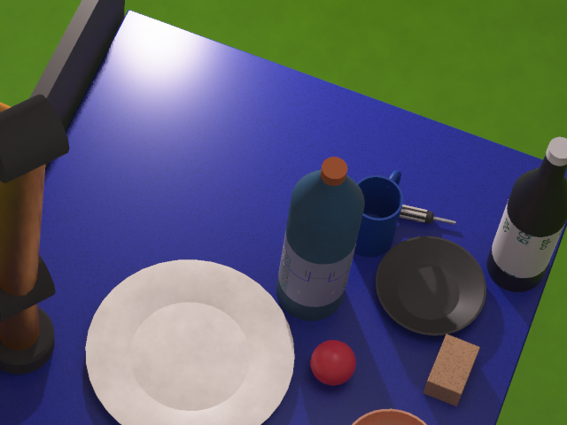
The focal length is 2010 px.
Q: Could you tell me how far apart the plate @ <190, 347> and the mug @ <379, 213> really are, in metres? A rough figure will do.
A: 0.3 meters
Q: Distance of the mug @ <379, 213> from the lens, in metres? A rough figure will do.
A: 2.6 meters
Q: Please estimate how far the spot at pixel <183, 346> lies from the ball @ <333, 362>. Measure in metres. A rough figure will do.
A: 0.2 meters
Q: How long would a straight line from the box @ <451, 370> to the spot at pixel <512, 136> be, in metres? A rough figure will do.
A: 1.3 meters
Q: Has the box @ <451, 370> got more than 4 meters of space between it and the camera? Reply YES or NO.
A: NO
